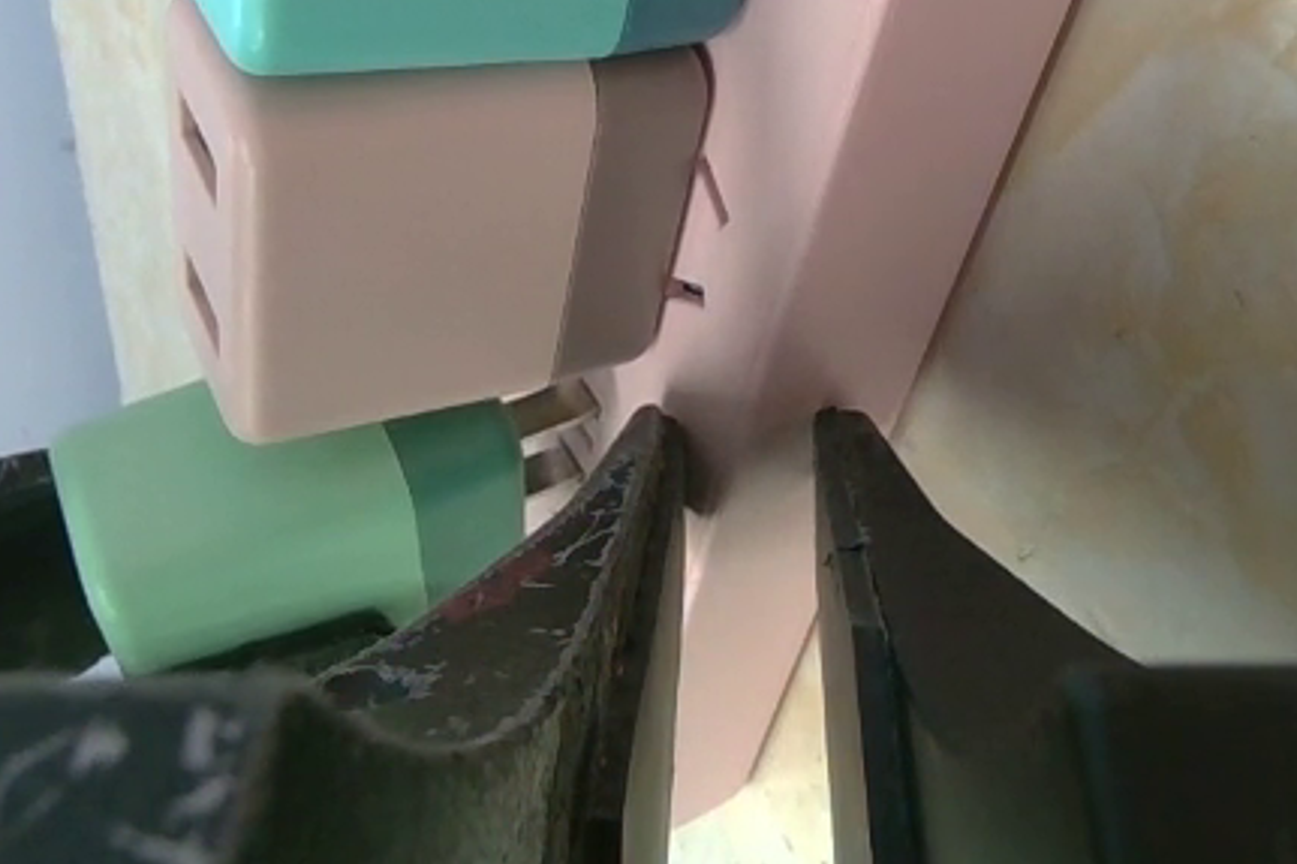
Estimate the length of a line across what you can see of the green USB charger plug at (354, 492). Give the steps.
Physical size: about 5.4 cm
Opposite edges: (74, 548), (564, 451)
Size in pixels = sqrt((564 - 74)^2 + (548 - 451)^2) = 500 px
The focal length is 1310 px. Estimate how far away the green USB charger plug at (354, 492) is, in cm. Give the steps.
Depth = focal length * physical size / size in pixels = 1310 * 5.4 / 500 = 14.1 cm
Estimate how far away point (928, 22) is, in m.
0.116
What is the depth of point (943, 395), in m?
0.153
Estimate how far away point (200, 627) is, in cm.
13.6
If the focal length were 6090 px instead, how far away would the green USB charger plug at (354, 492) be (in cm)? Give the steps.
Depth = focal length * physical size / size in pixels = 6090 * 5.4 / 500 = 65.8 cm
